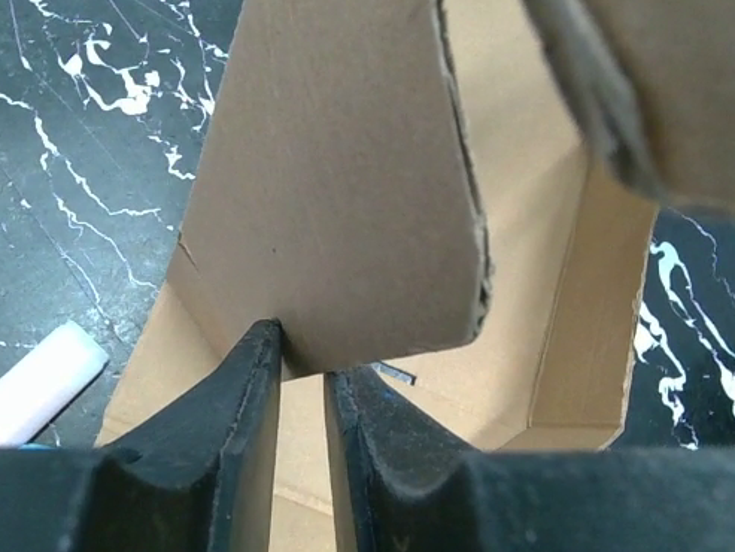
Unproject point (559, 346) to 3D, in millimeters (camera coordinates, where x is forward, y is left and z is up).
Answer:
(327, -94, -35)

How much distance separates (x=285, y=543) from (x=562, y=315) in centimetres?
17.4

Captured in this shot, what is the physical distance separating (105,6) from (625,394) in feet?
0.983

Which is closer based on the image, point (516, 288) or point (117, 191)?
point (117, 191)

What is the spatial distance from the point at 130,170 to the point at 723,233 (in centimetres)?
32.8

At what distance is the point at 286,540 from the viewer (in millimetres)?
258

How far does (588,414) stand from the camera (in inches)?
12.26

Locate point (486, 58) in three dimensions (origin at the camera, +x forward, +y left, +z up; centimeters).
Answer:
(36.2, -6.6, 12.1)

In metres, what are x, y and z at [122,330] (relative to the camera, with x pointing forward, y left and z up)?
(0.255, 0.100, -0.022)

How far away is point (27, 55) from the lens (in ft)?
0.861

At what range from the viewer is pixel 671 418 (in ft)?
1.132

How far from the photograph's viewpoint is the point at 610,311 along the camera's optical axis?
32.9cm

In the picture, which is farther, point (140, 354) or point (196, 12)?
point (196, 12)

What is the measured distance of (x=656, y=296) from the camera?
1.175ft

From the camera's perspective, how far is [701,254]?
0.376 m

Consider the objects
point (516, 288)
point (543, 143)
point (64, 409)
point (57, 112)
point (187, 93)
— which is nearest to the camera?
point (64, 409)

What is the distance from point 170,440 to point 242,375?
2.8 centimetres

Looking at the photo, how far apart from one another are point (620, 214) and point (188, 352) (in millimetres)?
230

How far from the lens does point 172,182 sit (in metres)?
0.275

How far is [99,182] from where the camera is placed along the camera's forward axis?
0.263m

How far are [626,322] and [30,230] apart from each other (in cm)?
27.6

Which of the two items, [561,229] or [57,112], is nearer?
[57,112]

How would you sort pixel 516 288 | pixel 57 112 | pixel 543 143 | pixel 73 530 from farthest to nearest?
pixel 543 143, pixel 516 288, pixel 57 112, pixel 73 530
